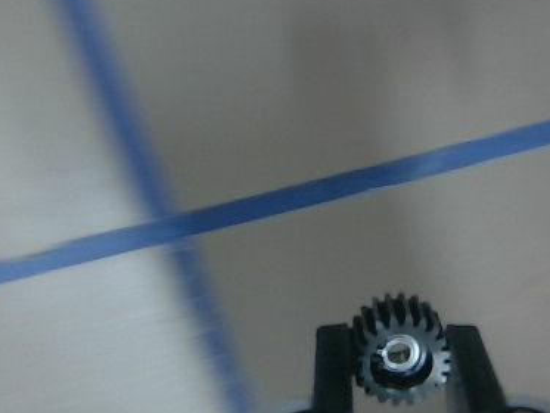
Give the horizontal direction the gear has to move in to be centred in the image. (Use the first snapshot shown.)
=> Left
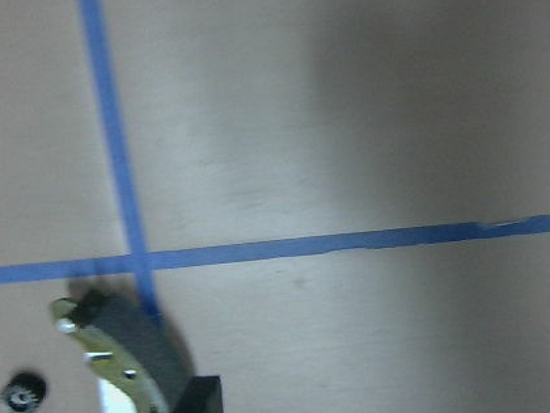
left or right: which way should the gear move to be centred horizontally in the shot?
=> Right
